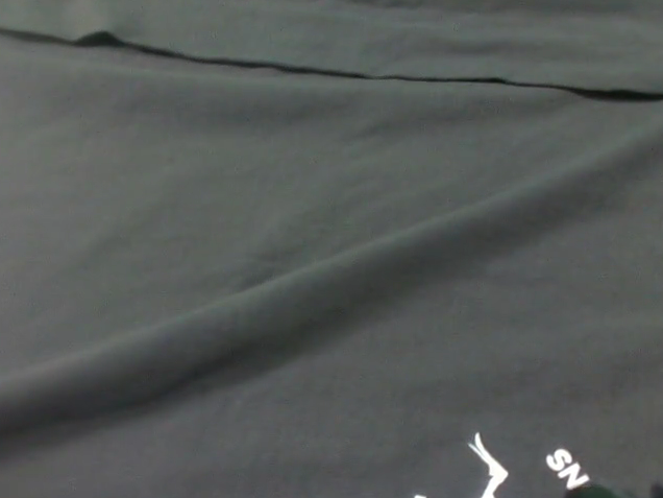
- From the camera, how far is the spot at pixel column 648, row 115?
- 45.0 cm, roughly.
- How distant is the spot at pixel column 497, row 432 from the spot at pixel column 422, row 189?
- The distance is about 12.4 cm.
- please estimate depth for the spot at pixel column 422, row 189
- 43.0 cm or so.
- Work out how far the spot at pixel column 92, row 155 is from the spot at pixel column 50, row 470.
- ~16.5 cm
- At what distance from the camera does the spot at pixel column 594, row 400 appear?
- Maybe 36.1 cm.
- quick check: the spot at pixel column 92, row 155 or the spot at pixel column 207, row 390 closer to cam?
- The spot at pixel column 207, row 390 is nearer.
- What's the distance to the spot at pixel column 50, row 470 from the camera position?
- Somewhere near 35.2 cm.
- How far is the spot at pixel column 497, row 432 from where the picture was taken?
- 35.4 cm or so.
